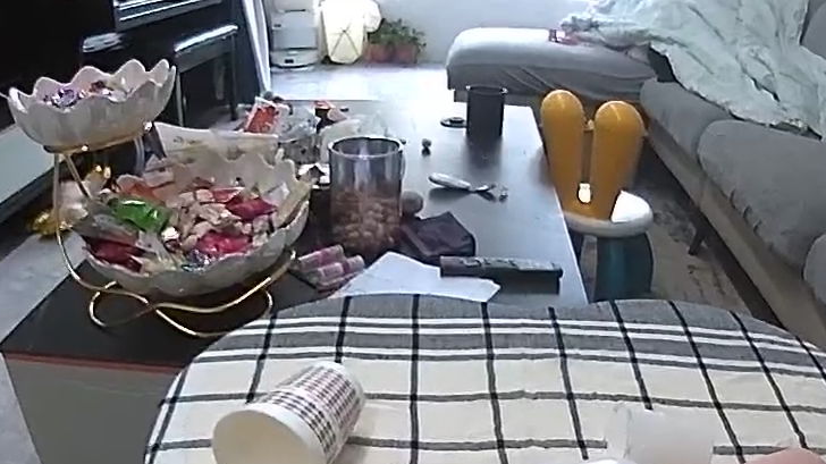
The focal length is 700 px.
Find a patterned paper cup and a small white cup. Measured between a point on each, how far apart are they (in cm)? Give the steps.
Patterned paper cup: at (287, 437), depth ≈ 39.6 cm
Small white cup: at (668, 443), depth ≈ 42.7 cm
Gap across the image ≈ 23.8 cm
Depth gap = 42.7 − 39.6 = 3.1 cm
Straight-line distance = √(gap across the image² + depth gap²) = √(23.8² + 3.1²) = 24.0 cm
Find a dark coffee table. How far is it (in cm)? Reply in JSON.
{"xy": [496, 234], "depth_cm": 102.3}
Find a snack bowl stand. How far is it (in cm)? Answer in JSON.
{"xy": [180, 234], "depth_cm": 77.4}
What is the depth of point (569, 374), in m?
0.556
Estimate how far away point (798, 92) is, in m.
1.810
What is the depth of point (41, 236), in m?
2.060
